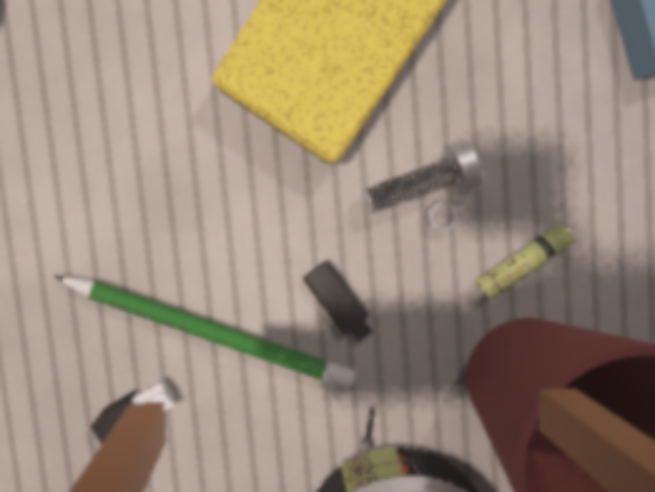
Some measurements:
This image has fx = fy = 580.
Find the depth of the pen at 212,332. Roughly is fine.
approx. 0.25 m
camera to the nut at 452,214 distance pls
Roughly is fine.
approx. 0.26 m
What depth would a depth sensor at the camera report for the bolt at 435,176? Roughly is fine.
approx. 0.24 m
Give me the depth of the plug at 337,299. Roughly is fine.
approx. 0.25 m
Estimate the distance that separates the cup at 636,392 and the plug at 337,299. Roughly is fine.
approx. 0.12 m
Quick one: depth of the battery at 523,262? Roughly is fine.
approx. 0.26 m
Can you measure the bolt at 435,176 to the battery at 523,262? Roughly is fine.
approx. 0.05 m
